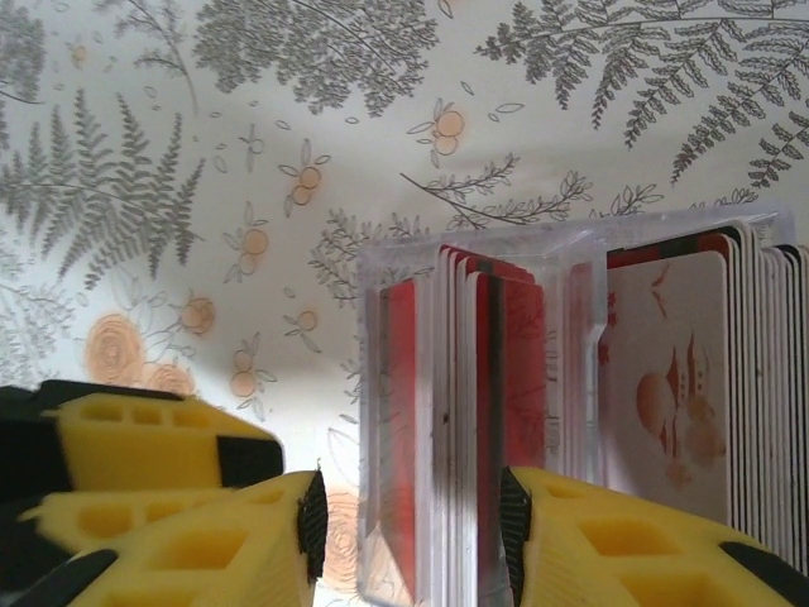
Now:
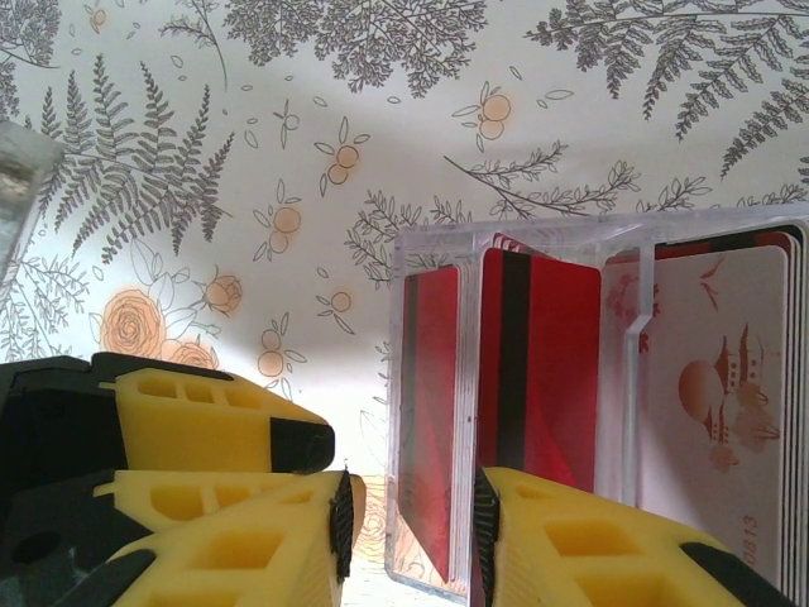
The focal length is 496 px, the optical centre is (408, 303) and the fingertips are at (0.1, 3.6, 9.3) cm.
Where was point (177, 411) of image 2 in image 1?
[121, 434]
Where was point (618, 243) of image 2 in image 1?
[572, 253]
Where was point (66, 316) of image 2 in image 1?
[54, 342]
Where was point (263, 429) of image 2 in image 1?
[210, 447]
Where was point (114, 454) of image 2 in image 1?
[54, 479]
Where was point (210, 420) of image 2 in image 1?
[155, 441]
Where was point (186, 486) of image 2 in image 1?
[117, 506]
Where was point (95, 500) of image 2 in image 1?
[19, 525]
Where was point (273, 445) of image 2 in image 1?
[221, 463]
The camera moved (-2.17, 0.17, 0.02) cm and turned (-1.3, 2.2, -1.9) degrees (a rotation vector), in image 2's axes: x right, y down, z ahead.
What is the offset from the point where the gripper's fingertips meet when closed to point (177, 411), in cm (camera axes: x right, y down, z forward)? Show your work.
Match in image 1: (121, 434)
Lens distortion: small
With the camera's turn undone = (121, 434) rotated by (1.3, -2.2, 1.9) degrees = (93, 415)
Shift in x = 93 - 177 = -84 px
Pixels from centre = 93 - 408 = -315 px
Depth = (focal length * move right - pixels from centre * move ahead) / shift = (496 * (-2.17) - (-315) * 0.02) / (-84) = (-1076.32 - (-6.3)) / (-84) = -1070.02 / (-84) = 12.7 cm
Right of the camera = (x - centre x) * depth / focal length = (177 - 408) * 12.7 / 496 = -5.9 cm
Down from the camera = (y - centre y) * depth / focal length = (411 - 303) * 12.7 / 496 = 2.8 cm
Offset = (right, down, depth) - fingertips = (-5.9, 2.8, 12.7) - (0.1, 3.6, 9.3) = (-6.0, -0.8, 3.4) cm
Between the fingers? no
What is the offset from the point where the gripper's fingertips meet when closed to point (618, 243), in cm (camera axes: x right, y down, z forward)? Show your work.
Match in image 1: (572, 253)
Lens distortion: small
With the camera's turn undone = (572, 253) rotated by (1.3, -2.2, 1.9) degrees = (553, 247)
Shift in x = 553 - 618 = -65 px
Pixels from centre = 553 - 408 = 145 px
Depth = (focal length * move right - pixels from centre * move ahead) / shift = (496 * (-2.17) - 145 * 0.02) / (-65) = (-1076.32 - 2.9) / (-65) = -1079.22 / (-65) = 16.6 cm
Right of the camera = (x - centre x) * depth / focal length = (618 - 408) * 16.6 / 496 = 7.0 cm
Down from the camera = (y - centre y) * depth / focal length = (243 - 303) * 16.6 / 496 = -2.0 cm
Offset = (right, down, depth) - fingertips = (7.0, -2.0, 16.6) - (0.1, 3.6, 9.3) = (6.9, -5.6, 7.3) cm
Between the fingers? no
